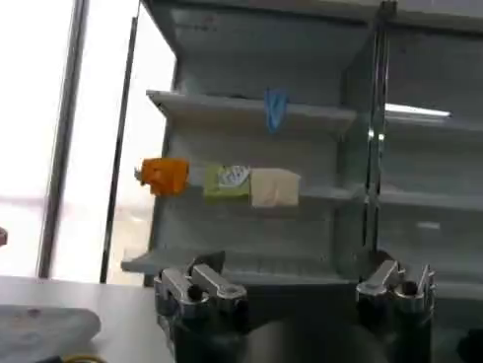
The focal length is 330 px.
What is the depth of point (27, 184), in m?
1.923
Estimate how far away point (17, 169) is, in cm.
192.8
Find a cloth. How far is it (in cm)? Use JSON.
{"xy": [274, 181], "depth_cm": 132.0}
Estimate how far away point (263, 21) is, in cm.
145.1
